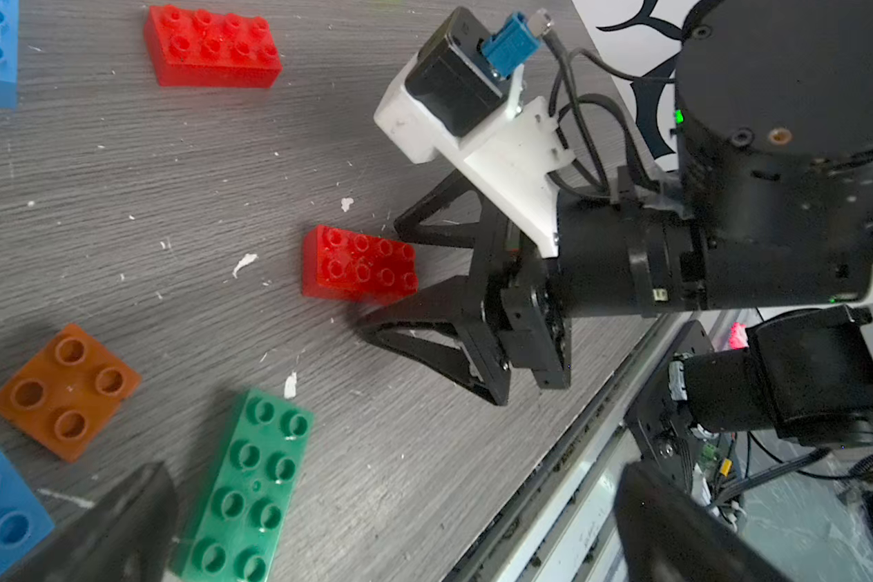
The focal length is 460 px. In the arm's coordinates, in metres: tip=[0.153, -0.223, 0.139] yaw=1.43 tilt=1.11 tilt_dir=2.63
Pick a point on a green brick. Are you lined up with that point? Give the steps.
Green brick: at (229, 540)
Going straight down, the gripper lands at: (219, 499)
Gap right in the image ≈ 0.007 m
Gap up in the image ≈ -0.012 m
Image right, in the arm's axes = (cos(yaw), sin(yaw)) = (cos(1.43), sin(1.43)) = (0.140, 0.990)
Image up, in the arm's axes = (-sin(yaw), cos(yaw)) = (-0.990, 0.140)
Move = gap right * image right + gap up * image up = 0.007 * (0.140, 0.990) + (-0.012) * (-0.990, 0.140) = (0.013, 0.005) m
Target = tip + move = (0.153, -0.223) + (0.013, 0.005) = (0.166, -0.218) m
Length of the move = sqrt(0.013^2 + 0.005^2) = 0.014 m
Lined up (within 0.02 m)? 0.014 < 0.02, so yes
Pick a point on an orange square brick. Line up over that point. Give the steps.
Orange square brick: at (63, 395)
Going straight down, the gripper lands at: (219, 499)
Gap right in the image ≈ -0.056 m
Gap up in the image ≈ 0.027 m
Image right, in the arm's axes = (cos(yaw), sin(yaw)) = (cos(1.43), sin(1.43)) = (0.140, 0.990)
Image up, in the arm's axes = (-sin(yaw), cos(yaw)) = (-0.990, 0.140)
Move = gap right * image right + gap up * image up = -0.056 * (0.140, 0.990) + 0.027 * (-0.990, 0.140) = (-0.035, -0.052) m
Target = tip + move = (0.153, -0.223) + (-0.035, -0.052) = (0.118, -0.275) m
Length of the move = sqrt((-0.035)^2 + (-0.052)^2) = 0.063 m
Lined up to begin with (within 0.02 m)? 0.063 >= 0.02, so no
